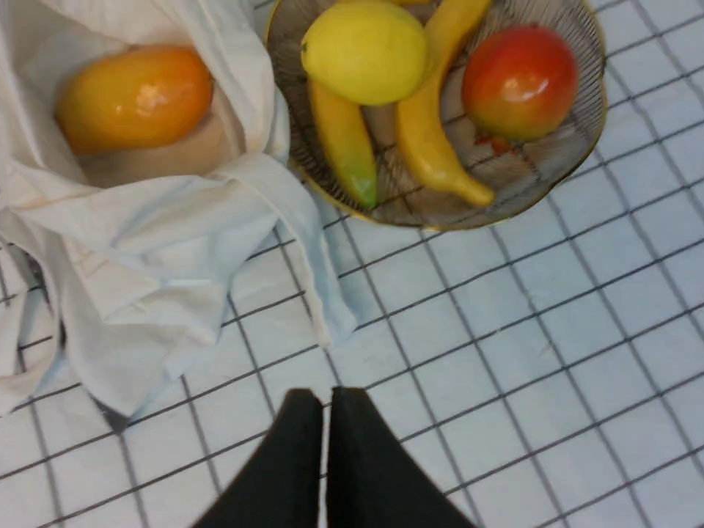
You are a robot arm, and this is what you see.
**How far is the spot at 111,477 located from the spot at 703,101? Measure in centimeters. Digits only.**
51.2

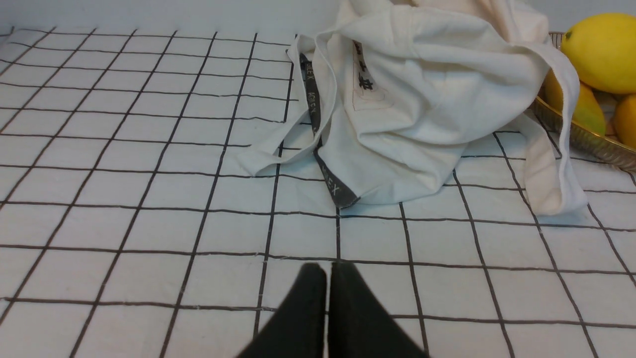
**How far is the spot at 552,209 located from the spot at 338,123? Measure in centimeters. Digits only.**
16.9

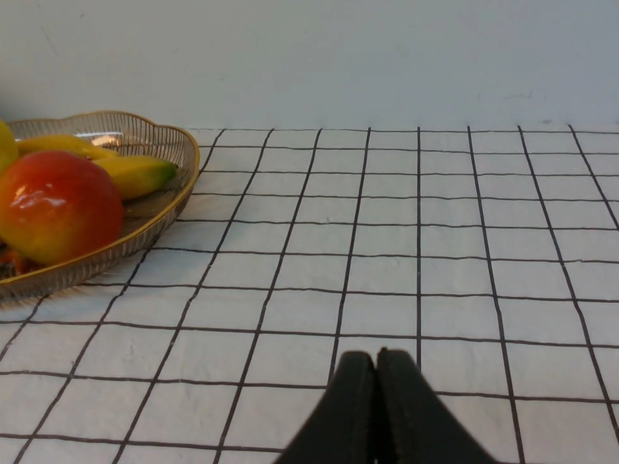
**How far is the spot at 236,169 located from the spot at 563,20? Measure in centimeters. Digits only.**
30.7

